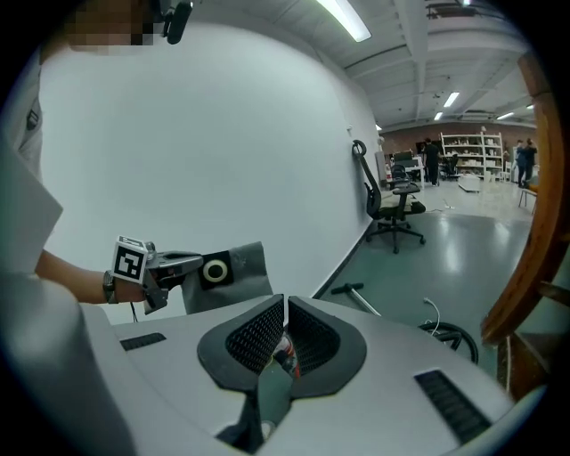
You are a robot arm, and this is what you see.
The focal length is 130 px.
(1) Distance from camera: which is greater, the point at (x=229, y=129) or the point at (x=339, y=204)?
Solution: The point at (x=339, y=204).
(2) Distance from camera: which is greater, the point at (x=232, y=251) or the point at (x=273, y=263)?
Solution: The point at (x=273, y=263).
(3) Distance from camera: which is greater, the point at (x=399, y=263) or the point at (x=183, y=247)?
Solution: The point at (x=399, y=263).
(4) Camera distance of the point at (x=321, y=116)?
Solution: 87.1 centimeters.
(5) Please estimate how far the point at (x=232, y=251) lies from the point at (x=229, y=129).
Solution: 53.2 centimeters.
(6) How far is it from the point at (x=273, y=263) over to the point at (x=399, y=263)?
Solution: 115.2 centimeters.
